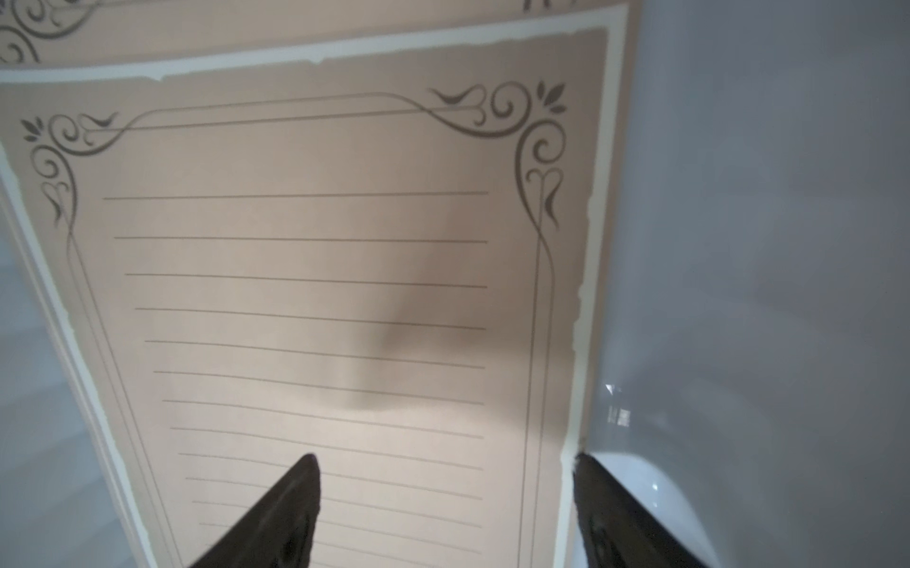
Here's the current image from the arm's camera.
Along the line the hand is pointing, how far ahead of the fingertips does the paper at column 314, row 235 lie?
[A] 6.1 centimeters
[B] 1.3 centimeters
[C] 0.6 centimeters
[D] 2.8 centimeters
[D] 2.8 centimeters
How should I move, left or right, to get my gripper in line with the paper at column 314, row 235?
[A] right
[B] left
[B] left
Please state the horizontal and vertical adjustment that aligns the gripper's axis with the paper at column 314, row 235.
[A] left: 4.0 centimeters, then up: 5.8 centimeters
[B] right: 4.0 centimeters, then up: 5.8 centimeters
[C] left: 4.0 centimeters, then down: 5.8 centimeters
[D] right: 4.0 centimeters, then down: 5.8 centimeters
[A] left: 4.0 centimeters, then up: 5.8 centimeters
